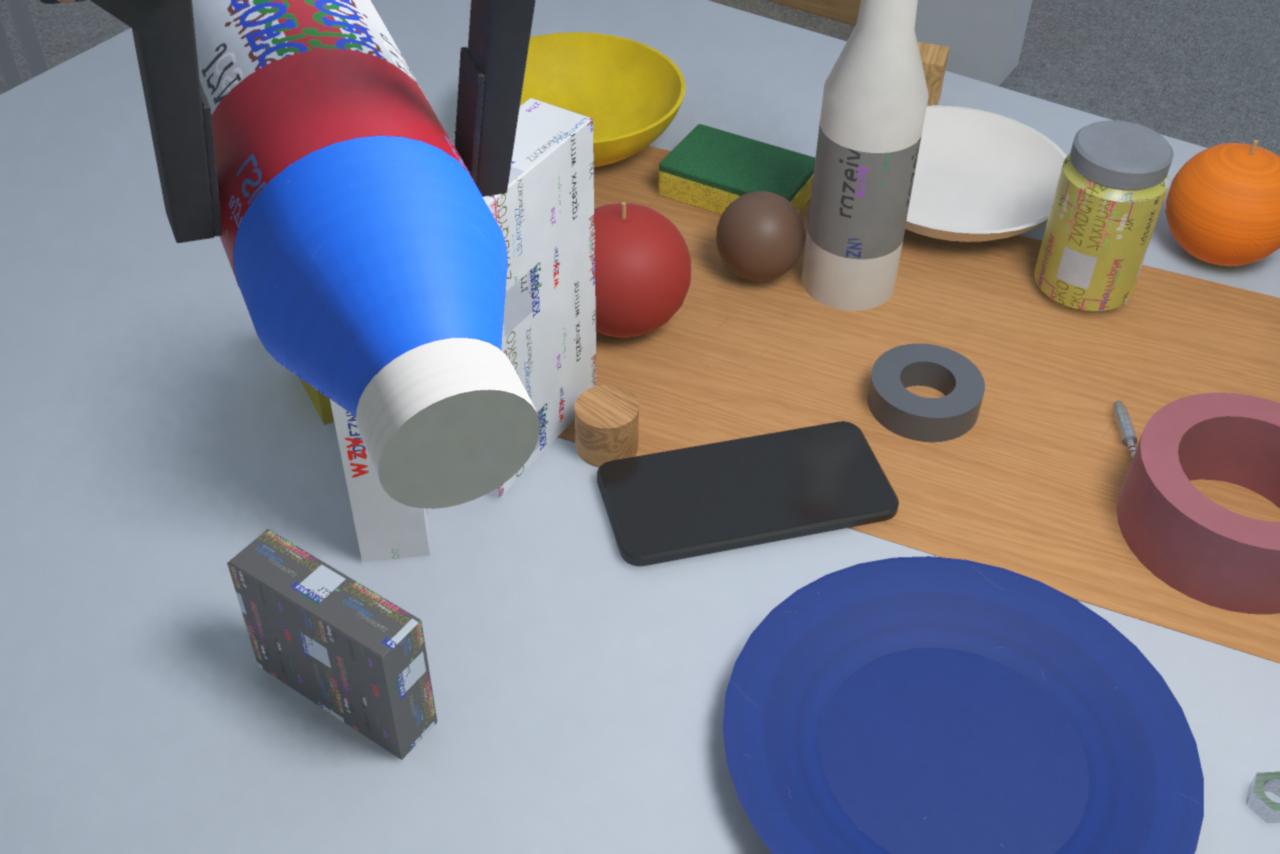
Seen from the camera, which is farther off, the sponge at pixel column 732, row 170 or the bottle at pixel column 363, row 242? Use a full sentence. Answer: Between the sponge at pixel column 732, row 170 and the bottle at pixel column 363, row 242, the more distant from the lens is the sponge.
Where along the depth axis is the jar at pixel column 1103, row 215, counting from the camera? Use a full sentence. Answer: In this image, the depth of the jar at pixel column 1103, row 215 is roughly 797 mm.
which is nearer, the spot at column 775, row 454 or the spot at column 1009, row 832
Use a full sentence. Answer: Looking at the spot at column 775, row 454 and the spot at column 1009, row 832, the camera sits closer to the spot at column 1009, row 832.
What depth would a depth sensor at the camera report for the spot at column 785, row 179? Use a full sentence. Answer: Relative to the camera, the spot at column 785, row 179 sits at a depth of 910 mm.
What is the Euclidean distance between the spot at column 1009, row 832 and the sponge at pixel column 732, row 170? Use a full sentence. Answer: The real-world distance between the spot at column 1009, row 832 and the sponge at pixel column 732, row 170 is approximately 494 mm.
